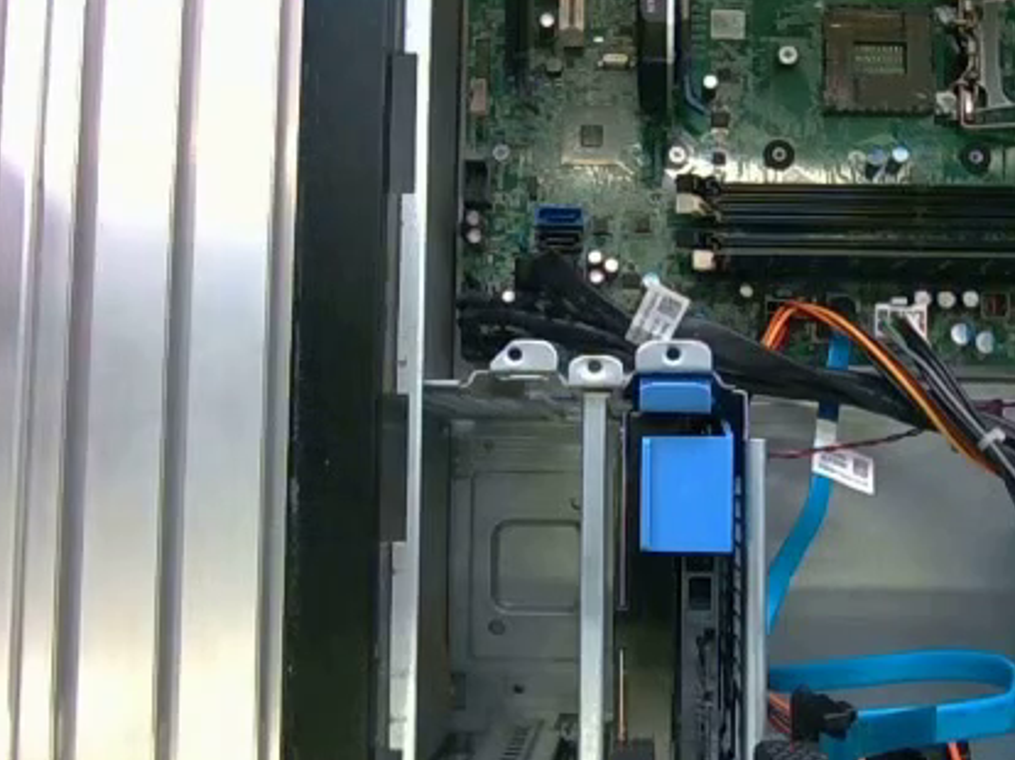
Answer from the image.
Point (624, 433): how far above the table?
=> 5.9 inches
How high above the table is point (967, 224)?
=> 1.0 inches
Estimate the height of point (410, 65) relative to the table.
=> 6.7 inches
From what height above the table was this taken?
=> 15.0 inches
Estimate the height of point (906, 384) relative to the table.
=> 2.7 inches
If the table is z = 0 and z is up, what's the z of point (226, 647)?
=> 0.0 inches
